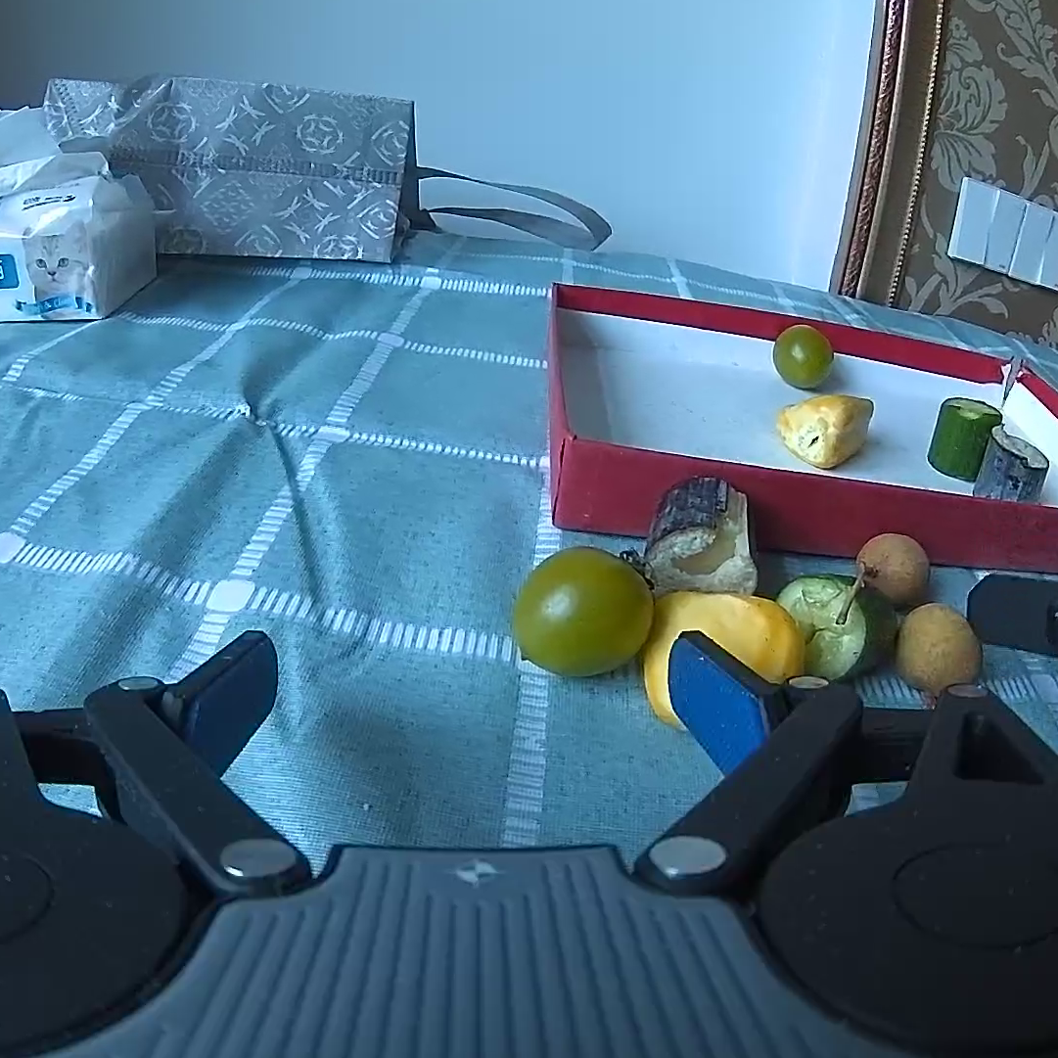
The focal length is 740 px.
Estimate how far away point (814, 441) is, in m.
0.292
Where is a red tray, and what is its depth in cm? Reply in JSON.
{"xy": [665, 391], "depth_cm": 34.9}
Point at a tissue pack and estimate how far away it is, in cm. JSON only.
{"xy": [71, 250], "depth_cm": 35.5}
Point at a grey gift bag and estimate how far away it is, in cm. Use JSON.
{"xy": [246, 170], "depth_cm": 46.7}
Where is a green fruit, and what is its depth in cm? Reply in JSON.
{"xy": [582, 612], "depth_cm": 17.7}
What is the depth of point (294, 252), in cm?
46.8
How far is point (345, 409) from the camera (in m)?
0.308
